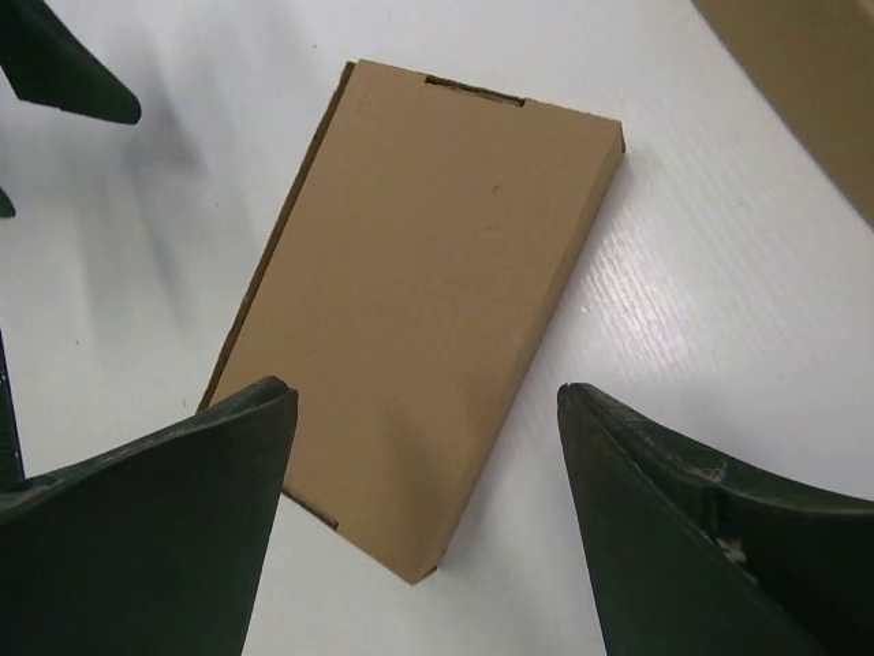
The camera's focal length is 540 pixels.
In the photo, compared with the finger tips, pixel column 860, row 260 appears higher.
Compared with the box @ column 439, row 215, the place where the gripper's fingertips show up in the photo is lower.
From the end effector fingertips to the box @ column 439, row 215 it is 4 inches.
